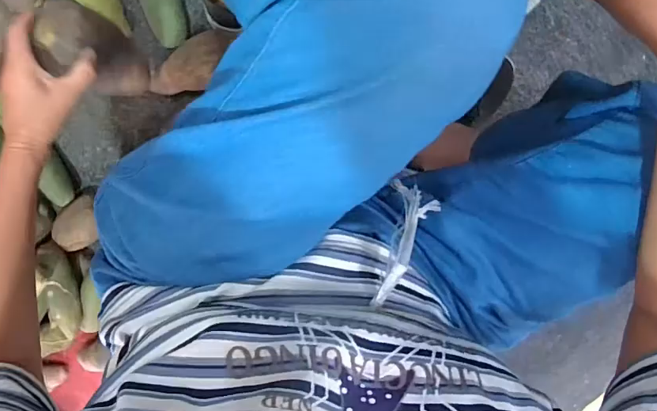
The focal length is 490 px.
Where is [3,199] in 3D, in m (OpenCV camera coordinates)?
(-0.271, 0.006, 0.343)

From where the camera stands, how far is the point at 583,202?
0.34m

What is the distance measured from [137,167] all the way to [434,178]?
25.4 centimetres

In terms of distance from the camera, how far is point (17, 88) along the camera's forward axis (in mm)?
359

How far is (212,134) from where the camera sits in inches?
10.89

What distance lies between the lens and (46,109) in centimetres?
36.5

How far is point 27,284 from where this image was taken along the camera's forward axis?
13.87 inches

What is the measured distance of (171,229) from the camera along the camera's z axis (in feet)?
1.05

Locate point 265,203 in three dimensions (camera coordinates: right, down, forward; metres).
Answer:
(-0.035, -0.001, 0.270)

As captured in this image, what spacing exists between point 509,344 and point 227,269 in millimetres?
275

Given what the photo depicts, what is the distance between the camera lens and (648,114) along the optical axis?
0.30 metres

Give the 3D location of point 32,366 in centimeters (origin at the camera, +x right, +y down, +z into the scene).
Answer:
(-25.8, 15.3, 35.8)

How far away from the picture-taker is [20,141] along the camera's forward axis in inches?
14.20

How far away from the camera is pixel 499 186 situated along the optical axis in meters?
0.39
